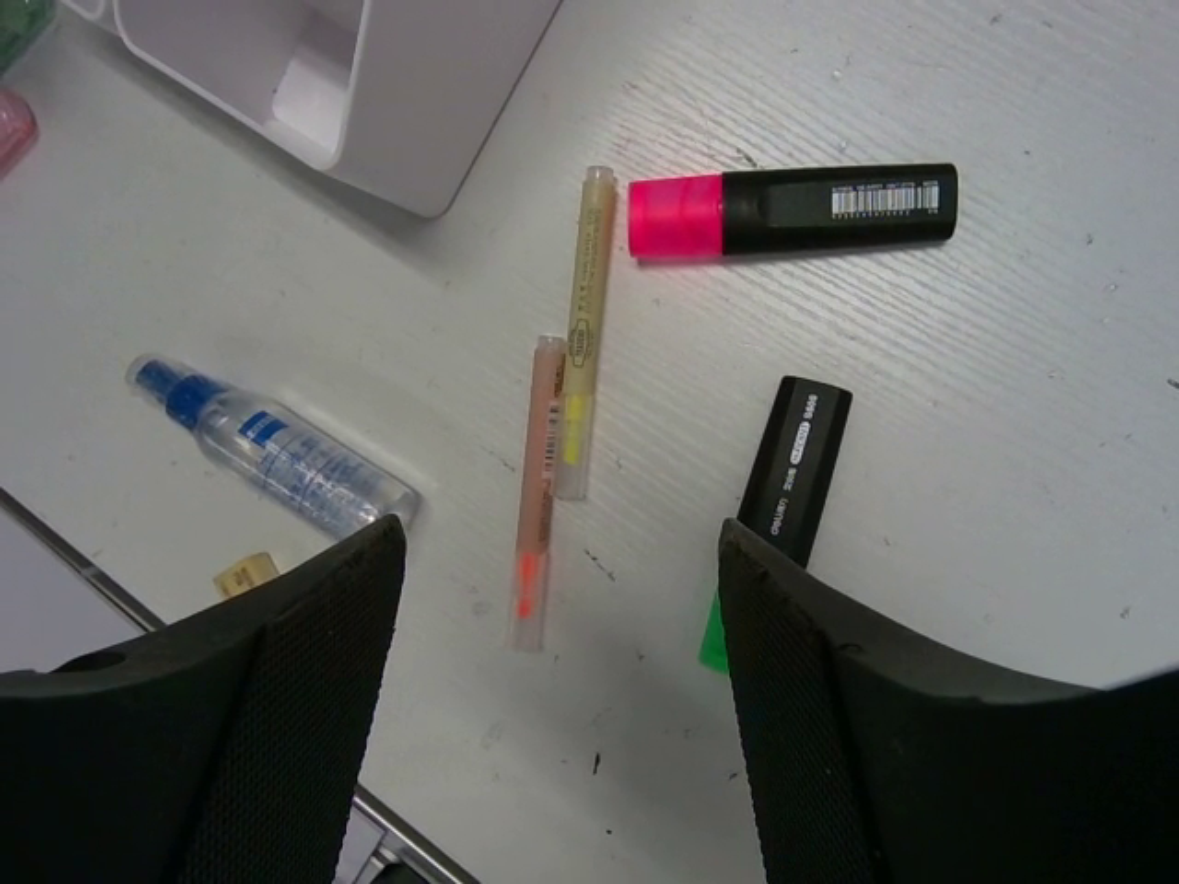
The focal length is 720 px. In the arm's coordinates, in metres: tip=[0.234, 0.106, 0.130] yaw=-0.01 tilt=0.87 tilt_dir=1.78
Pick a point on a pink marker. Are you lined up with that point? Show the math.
Pink marker: pixel (730, 212)
Where the gripper would land if lowered straight down: (656, 484)
Gap right in the image ≈ 0.027 m
Gap up in the image ≈ 0.091 m
Image right, in the arm's axes = (cos(yaw), sin(yaw)) = (cos(-0.01), sin(-0.01)) = (1.000, -0.010)
Image up, in the arm's axes = (-sin(yaw), cos(yaw)) = (0.010, 1.000)
Move = gap right × image right + gap up × image up = 0.027 × (1.000, -0.010) + 0.091 × (0.010, 1.000) = (0.028, 0.091) m
Target = tip + move = (0.234, 0.106) + (0.028, 0.091) = (0.262, 0.197) m
Distance to move = √(0.028² + 0.091²) = 0.095 m
Lined up (within 0.02 m)? 0.095 ≥ 0.02, so no
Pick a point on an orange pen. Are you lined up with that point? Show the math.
Orange pen: pixel (529, 584)
Where the gripper would land if lowered straight down: (656, 484)
Gap right in the image ≈ -0.048 m
Gap up in the image ≈ -0.039 m
Image right, in the arm's axes = (cos(yaw), sin(yaw)) = (cos(-0.01), sin(-0.01)) = (1.000, -0.010)
Image up, in the arm's axes = (-sin(yaw), cos(yaw)) = (0.010, 1.000)
Move = gap right × image right + gap up × image up = -0.048 × (1.000, -0.010) + (-0.039) × (0.010, 1.000) = (-0.048, -0.039) m
Target = tip + move = (0.234, 0.106) + (-0.048, -0.039) = (0.186, 0.067) m
Distance to move = √((-0.048)² + (-0.039)²) = 0.062 m
Lined up (within 0.02 m)? 0.062 ≥ 0.02, so no
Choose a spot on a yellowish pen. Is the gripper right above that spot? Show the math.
Yellowish pen: pixel (599, 194)
Where the gripper would land if lowered straight down: (656, 484)
Gap right in the image ≈ -0.019 m
Gap up in the image ≈ 0.104 m
Image right, in the arm's axes = (cos(yaw), sin(yaw)) = (cos(-0.01), sin(-0.01)) = (1.000, -0.010)
Image up, in the arm's axes = (-sin(yaw), cos(yaw)) = (0.010, 1.000)
Move = gap right × image right + gap up × image up = -0.019 × (1.000, -0.010) + 0.104 × (0.010, 1.000) = (-0.018, 0.104) m
Target = tip + move = (0.234, 0.106) + (-0.018, 0.104) = (0.216, 0.210) m
Distance to move = √((-0.018)² + 0.104²) = 0.106 m
Lined up (within 0.02 m)? 0.106 ≥ 0.02, so no
